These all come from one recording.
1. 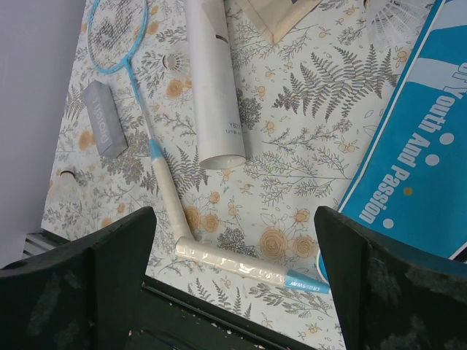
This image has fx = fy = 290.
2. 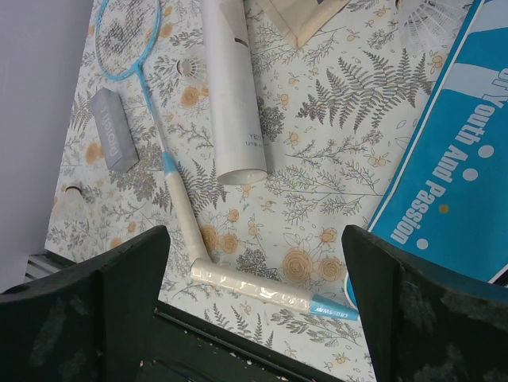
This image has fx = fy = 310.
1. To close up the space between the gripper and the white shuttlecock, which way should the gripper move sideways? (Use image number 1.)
right
